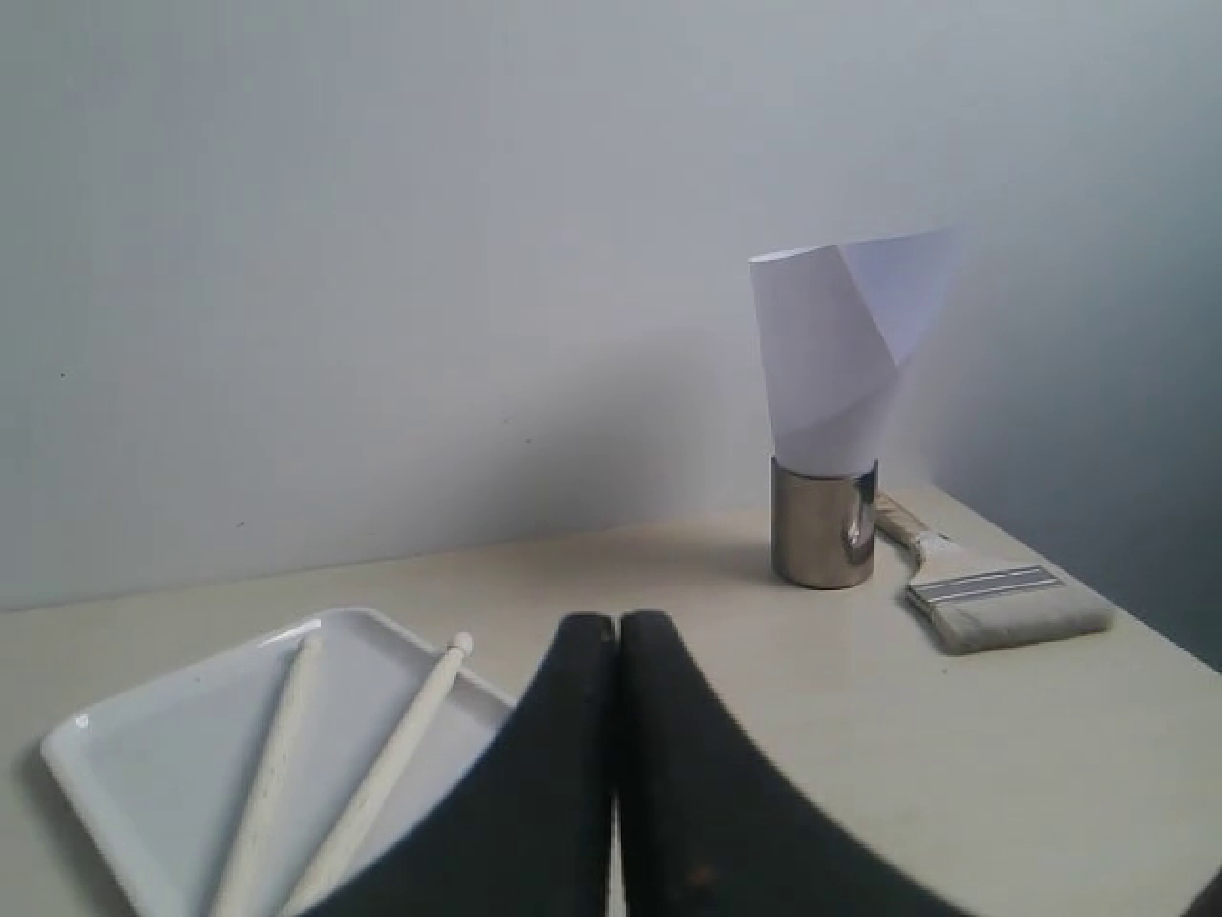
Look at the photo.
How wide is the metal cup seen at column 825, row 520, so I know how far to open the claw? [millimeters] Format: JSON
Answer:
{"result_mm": 67}
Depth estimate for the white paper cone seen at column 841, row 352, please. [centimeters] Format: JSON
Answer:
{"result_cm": 54.0}
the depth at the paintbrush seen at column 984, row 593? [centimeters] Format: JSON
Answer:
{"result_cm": 58.3}
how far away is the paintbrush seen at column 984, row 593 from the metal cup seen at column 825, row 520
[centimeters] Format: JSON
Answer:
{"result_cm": 10.3}
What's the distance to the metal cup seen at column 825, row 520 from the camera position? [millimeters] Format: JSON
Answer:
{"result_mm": 606}
